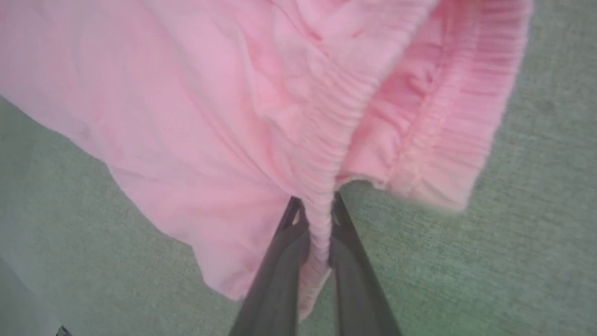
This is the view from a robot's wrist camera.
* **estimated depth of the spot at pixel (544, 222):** 82 mm
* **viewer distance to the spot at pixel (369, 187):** 102 mm
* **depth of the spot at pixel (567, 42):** 87 mm
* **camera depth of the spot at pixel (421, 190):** 92 mm
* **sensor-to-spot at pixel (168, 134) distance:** 136 mm
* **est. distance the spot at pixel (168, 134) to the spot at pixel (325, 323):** 122 mm
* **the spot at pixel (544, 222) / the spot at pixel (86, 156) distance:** 247 mm
